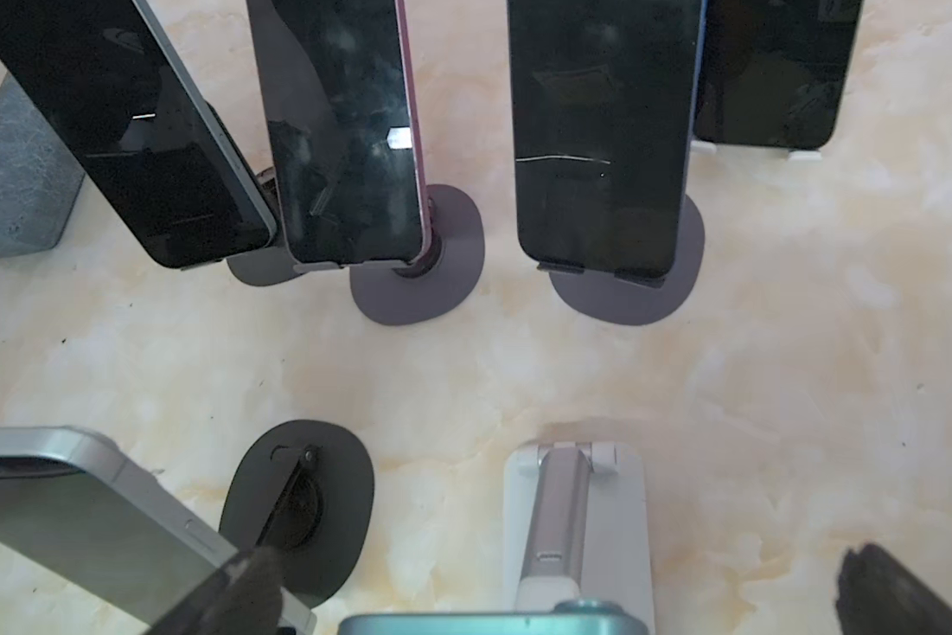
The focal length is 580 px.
If the phone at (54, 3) were nudged toward the picture's centre line, which way would it travel, left or right? Right.
Suppose another picture is butted against this photo's left edge. Is the phone nearer that shared border than the opposite edge? Yes.
